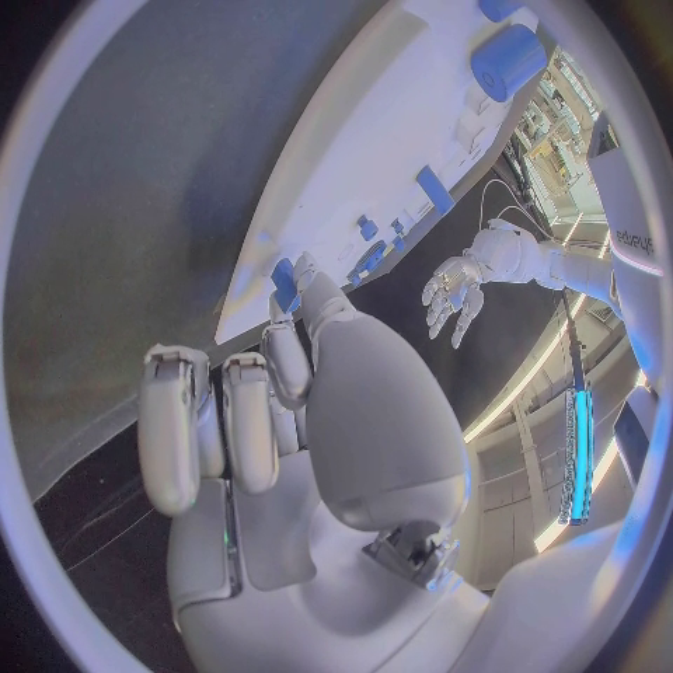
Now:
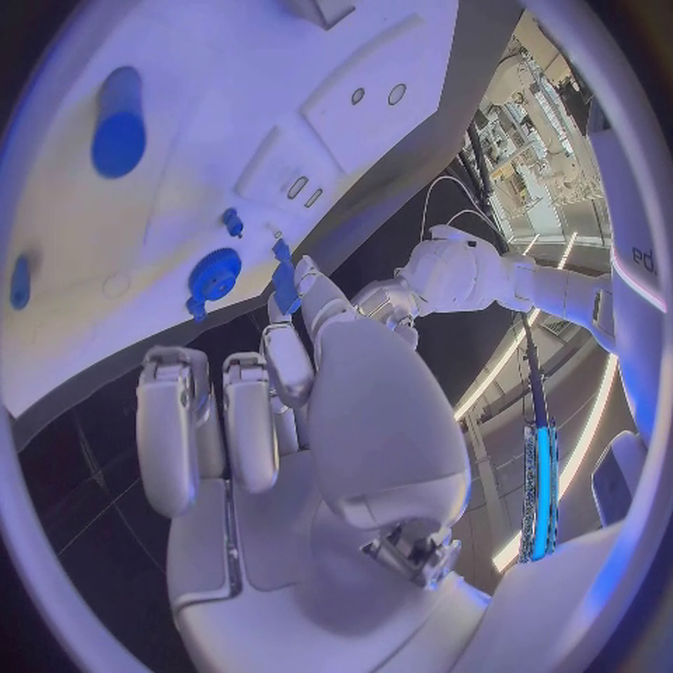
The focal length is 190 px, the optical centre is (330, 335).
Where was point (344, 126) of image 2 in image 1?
[451, 176]
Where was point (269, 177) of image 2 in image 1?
[418, 204]
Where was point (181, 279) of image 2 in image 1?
[357, 257]
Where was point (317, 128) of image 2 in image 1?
[442, 180]
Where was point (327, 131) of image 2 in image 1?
[445, 180]
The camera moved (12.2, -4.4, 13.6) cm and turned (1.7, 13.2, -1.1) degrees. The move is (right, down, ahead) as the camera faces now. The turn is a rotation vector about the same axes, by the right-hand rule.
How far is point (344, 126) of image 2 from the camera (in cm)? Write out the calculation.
Same point in image 1: (451, 176)
Lens distortion: too large to triangulate
Depth by eye ~ 12.3 cm
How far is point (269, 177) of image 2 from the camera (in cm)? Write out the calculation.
Same point in image 1: (418, 204)
Lens distortion: too large to triangulate
Depth by eye ~ 12.6 cm
